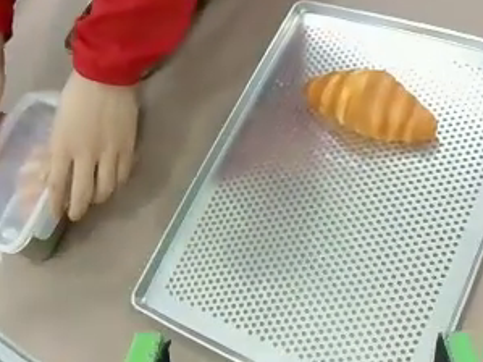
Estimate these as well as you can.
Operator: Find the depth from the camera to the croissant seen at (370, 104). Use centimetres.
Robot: 56.5 centimetres
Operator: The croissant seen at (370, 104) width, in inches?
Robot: 2.6 inches
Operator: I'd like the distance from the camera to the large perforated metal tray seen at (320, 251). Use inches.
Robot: 22.1 inches
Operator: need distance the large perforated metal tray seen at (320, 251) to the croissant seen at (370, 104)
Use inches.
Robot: 5.9 inches
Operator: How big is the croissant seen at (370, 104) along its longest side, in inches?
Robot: 5.6 inches
